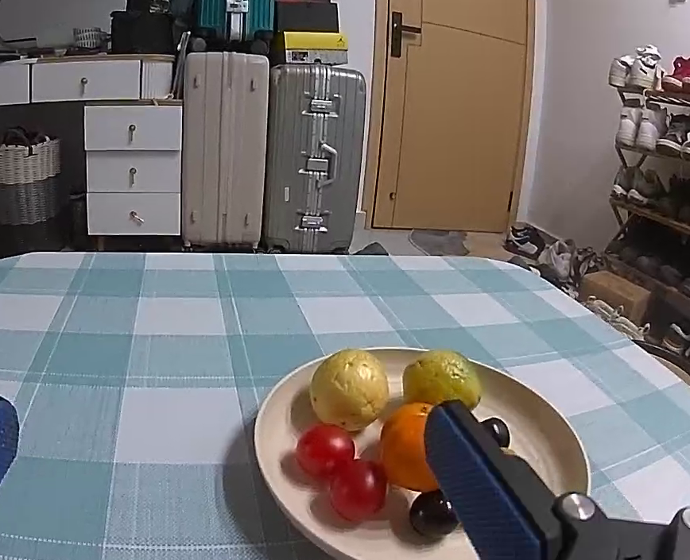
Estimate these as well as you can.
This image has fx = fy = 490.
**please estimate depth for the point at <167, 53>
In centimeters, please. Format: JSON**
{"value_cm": 153.5}

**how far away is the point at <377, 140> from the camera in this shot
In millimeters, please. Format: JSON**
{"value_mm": 2375}

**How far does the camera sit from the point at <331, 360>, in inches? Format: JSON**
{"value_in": 11.3}

